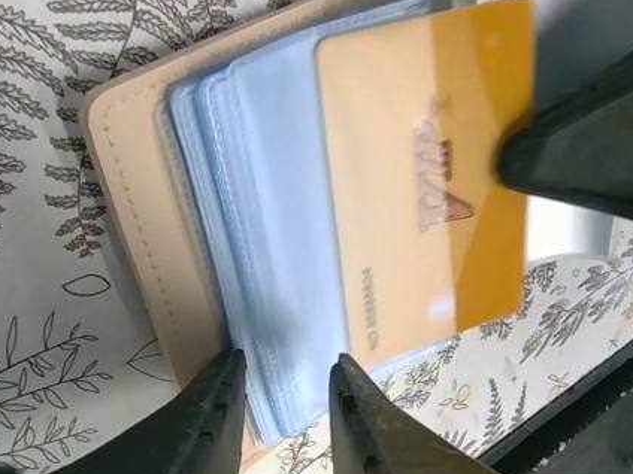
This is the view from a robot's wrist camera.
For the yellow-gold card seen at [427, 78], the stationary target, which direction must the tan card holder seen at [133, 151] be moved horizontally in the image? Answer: Right
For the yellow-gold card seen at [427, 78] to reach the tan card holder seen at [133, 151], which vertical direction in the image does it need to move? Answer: Down
